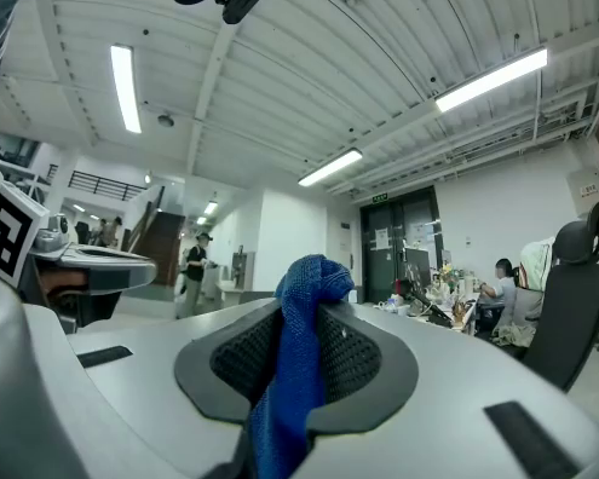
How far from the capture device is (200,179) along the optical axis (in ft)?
10.311

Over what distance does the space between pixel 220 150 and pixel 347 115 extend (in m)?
1.968

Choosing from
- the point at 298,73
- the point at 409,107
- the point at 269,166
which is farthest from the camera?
the point at 269,166

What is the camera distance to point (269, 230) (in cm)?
286.9

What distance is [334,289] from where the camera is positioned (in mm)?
103

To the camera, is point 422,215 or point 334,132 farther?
point 422,215

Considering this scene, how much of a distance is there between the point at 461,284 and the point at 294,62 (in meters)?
2.725

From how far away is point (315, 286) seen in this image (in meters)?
0.102

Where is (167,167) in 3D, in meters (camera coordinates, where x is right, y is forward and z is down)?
(-2.434, 2.742, -1.231)

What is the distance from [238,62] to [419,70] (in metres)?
1.682

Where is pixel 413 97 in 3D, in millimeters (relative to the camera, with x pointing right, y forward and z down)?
(1217, 1368, -1446)

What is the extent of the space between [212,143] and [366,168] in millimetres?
2563

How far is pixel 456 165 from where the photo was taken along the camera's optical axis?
2160mm

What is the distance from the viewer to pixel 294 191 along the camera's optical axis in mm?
3182

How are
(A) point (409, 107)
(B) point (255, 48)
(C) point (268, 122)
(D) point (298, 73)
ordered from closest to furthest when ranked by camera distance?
(B) point (255, 48), (D) point (298, 73), (A) point (409, 107), (C) point (268, 122)

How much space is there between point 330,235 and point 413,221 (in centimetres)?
166.4

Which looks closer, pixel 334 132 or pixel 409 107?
pixel 409 107

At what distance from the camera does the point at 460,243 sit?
2426 mm

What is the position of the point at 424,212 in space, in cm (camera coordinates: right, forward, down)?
(237.6, 306.2, -44.9)

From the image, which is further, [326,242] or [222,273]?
[222,273]

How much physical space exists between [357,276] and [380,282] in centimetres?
50.8

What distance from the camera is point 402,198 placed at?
344.2 cm

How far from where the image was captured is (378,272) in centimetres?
382.1
